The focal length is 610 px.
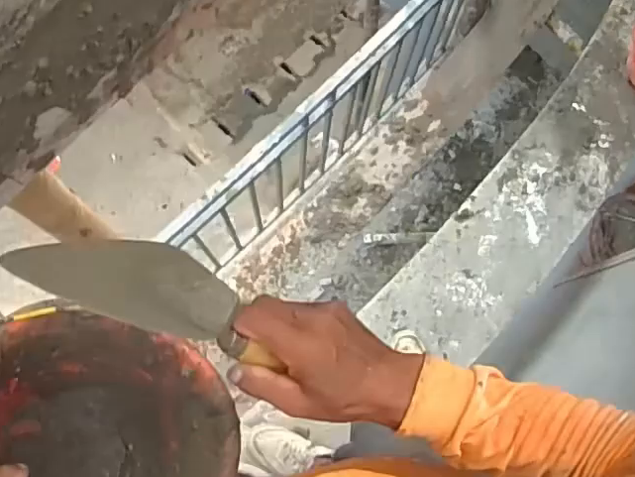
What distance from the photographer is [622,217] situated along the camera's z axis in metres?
1.908

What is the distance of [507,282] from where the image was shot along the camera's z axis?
153.5 cm

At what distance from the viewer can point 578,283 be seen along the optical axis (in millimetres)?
1896

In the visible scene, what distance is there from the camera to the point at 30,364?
63.9 cm

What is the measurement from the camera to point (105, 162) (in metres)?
6.589

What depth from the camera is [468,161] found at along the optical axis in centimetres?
290.3

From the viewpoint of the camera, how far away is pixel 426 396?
441mm

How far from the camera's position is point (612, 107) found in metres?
1.670

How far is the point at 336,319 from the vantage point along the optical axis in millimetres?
444

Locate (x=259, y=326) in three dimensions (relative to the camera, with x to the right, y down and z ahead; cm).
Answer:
(-3.8, 6.1, 41.7)

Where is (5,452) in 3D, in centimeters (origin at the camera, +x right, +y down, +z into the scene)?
(-37.8, 29.6, 68.4)

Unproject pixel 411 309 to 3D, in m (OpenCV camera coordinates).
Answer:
(0.239, 0.180, 1.511)
